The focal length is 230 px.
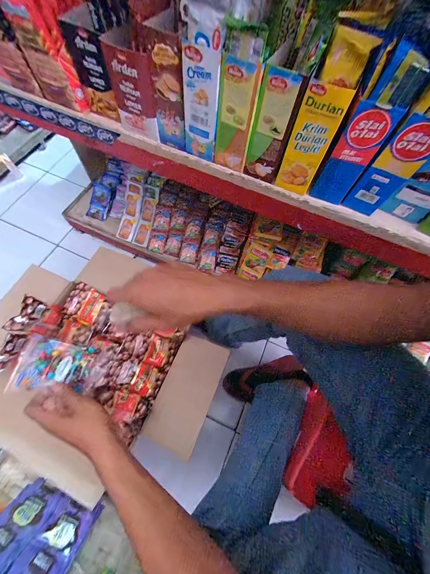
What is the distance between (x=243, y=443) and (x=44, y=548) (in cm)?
45.0

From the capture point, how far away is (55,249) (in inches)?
35.68

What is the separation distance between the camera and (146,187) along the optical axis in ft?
2.662

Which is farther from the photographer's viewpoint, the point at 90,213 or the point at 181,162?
the point at 90,213

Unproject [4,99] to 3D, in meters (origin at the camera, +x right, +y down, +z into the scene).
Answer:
(-0.453, -0.403, 0.498)

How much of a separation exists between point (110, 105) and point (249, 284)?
0.455 meters

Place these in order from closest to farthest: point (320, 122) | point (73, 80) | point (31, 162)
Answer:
point (320, 122), point (73, 80), point (31, 162)

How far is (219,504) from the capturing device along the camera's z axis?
0.405 metres

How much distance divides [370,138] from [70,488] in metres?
0.744

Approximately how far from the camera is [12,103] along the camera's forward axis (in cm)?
49.9

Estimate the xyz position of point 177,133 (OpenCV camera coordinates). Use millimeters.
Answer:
(-67, -272, 412)

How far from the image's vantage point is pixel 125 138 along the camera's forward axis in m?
0.452

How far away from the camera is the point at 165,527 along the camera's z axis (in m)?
0.263

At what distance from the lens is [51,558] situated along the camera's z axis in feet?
1.520

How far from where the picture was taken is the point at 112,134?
1.498ft

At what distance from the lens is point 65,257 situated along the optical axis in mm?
893

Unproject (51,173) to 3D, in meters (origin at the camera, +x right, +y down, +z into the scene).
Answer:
(-0.742, -0.516, 1.052)

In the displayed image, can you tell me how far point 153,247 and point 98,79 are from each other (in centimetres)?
48.9

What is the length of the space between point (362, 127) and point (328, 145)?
0.139 feet

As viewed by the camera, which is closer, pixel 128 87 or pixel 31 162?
pixel 128 87

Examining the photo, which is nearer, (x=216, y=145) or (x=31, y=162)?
(x=216, y=145)

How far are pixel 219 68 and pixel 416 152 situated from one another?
0.281 metres

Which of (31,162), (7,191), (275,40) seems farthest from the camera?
(31,162)
